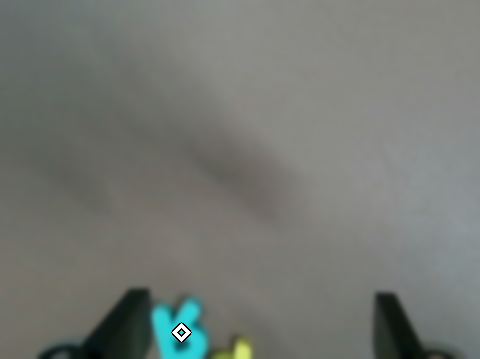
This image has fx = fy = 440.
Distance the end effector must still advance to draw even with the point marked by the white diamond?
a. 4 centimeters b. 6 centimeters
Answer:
b
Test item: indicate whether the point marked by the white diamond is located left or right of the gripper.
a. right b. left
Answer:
b
